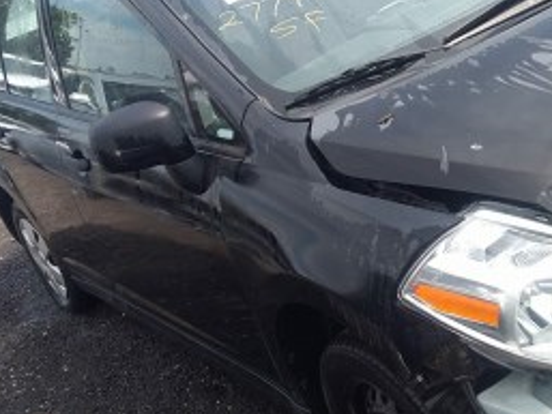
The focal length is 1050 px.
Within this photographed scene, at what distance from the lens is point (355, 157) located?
99.9 inches

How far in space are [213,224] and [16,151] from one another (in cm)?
180

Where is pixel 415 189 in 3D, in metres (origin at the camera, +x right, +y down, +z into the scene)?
(0.32, -0.04, 2.41)

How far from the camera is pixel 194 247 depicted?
3.23 m

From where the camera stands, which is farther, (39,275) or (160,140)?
(39,275)

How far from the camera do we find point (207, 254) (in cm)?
316

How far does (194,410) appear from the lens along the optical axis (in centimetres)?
413

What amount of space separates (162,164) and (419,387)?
1.04 metres

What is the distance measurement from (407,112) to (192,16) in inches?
33.4

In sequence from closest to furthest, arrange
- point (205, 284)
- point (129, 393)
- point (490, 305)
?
point (490, 305) < point (205, 284) < point (129, 393)

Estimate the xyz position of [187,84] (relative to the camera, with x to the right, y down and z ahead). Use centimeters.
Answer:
(-25, -35, 304)

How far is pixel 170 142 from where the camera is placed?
2909mm

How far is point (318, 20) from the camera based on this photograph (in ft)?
10.0

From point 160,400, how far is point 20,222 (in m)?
1.62

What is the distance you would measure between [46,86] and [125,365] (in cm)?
133

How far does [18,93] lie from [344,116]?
2.19 metres

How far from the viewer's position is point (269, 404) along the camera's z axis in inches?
145

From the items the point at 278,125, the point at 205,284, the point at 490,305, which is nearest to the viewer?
the point at 490,305

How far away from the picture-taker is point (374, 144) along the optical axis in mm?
2513

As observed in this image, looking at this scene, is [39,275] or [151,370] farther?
[39,275]

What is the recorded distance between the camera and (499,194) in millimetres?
2262

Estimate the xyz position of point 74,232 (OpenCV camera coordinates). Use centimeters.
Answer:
(-81, 10, 433)

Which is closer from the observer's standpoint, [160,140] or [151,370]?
[160,140]
